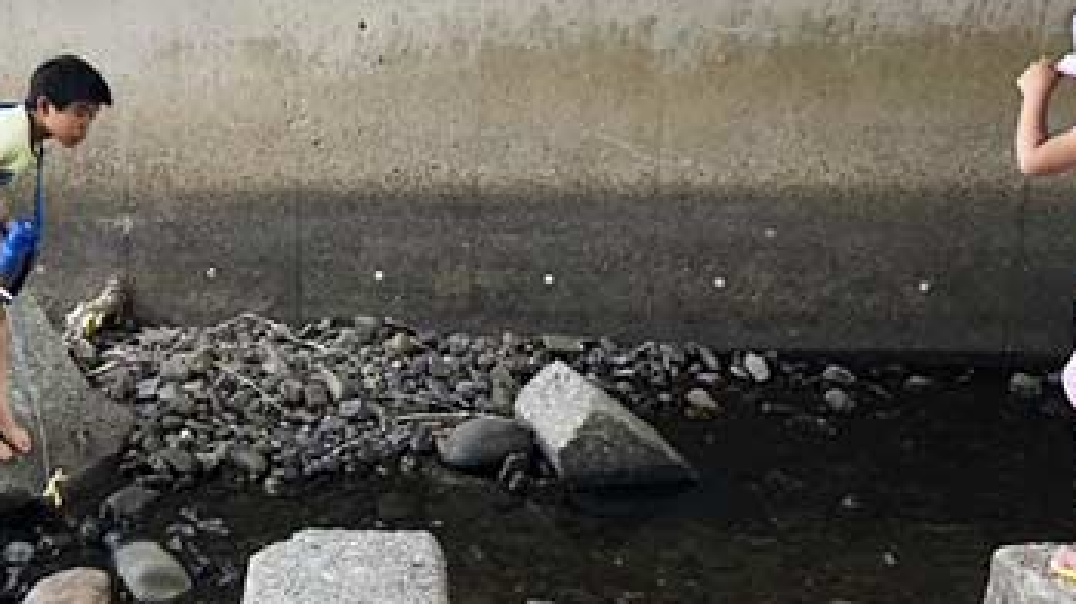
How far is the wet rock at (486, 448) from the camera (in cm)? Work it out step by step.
Edge pixels: (436, 444), (535, 445)
Physical span ≈ 32.6 cm
Apparent span = √((535 − 436)² + (445 − 444)²) = 99 px
Focal length ≈ 1780 px
Depth = focal length × physical span ÷ apparent span = 1780 × 32.6 ÷ 99 = 586.1 cm
